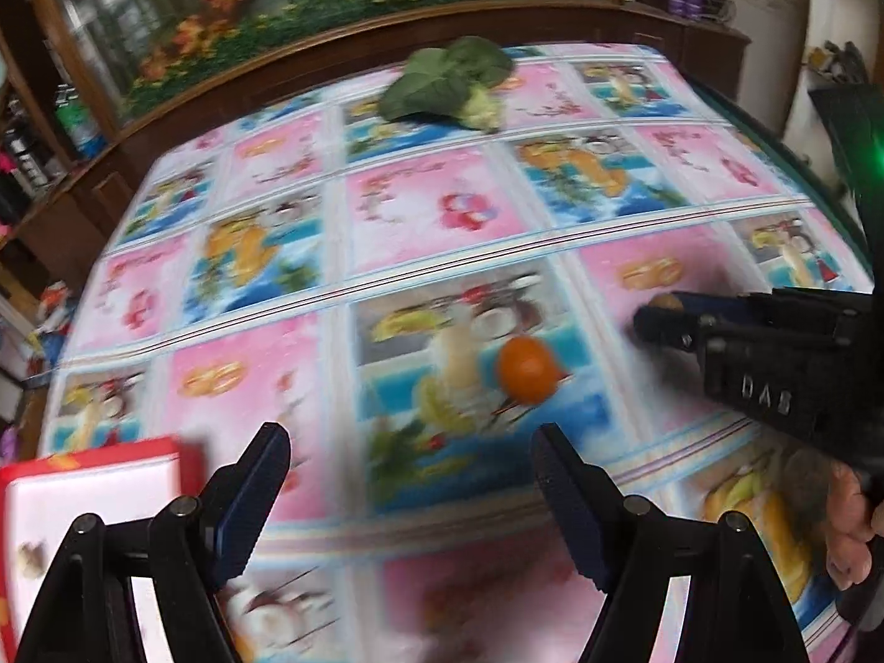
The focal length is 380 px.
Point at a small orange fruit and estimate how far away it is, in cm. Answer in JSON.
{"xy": [530, 374], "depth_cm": 16.0}
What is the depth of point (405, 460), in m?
0.17
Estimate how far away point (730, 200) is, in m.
0.23
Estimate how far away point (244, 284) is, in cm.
26.7
